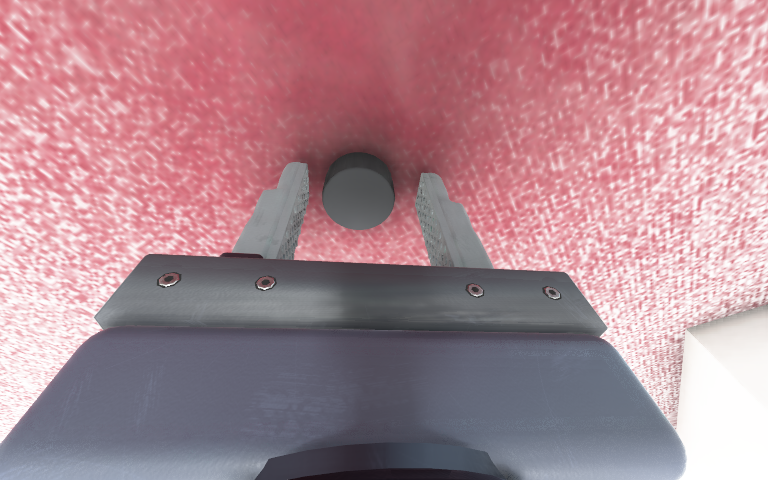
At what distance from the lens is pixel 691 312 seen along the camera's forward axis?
10.56 inches

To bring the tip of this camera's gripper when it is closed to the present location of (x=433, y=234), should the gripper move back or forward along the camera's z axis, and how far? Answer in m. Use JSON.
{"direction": "back", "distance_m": 0.032}

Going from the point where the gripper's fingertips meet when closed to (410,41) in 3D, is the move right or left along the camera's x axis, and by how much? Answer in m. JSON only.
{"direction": "right", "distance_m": 0.022}

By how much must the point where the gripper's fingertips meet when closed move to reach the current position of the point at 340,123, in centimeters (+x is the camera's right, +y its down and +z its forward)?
(-1.2, -3.0, -0.7)

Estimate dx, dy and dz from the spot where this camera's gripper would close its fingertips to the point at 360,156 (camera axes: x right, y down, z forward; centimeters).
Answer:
(-0.2, -1.4, -0.3)

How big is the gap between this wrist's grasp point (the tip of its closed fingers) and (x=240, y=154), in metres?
0.068

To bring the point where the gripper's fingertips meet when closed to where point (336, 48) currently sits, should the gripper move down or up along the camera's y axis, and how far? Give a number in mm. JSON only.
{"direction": "up", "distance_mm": 55}

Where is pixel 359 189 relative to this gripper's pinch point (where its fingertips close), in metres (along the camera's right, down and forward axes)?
(-0.002, 0.003, -0.006)

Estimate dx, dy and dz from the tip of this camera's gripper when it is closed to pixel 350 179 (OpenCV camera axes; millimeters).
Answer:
(-6, -1, -10)

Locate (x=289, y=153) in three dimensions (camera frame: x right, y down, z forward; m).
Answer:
(-0.051, -0.046, 0.162)

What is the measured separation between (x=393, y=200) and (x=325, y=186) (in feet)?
0.117

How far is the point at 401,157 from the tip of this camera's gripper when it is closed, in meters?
0.026

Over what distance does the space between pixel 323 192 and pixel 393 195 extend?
0.036m

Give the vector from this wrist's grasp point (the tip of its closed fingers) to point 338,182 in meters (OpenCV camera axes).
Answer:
(-0.012, 0.000, -0.009)

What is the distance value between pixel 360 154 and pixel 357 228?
0.131 ft

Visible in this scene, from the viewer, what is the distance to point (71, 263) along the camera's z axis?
0.201 metres

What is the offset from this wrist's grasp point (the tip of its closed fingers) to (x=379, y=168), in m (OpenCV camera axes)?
(0.008, -0.008, -0.004)

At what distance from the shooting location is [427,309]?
2.73 inches

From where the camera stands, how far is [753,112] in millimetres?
160

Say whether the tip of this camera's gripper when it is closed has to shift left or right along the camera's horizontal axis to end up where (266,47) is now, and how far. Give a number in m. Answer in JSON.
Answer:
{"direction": "left", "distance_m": 0.041}
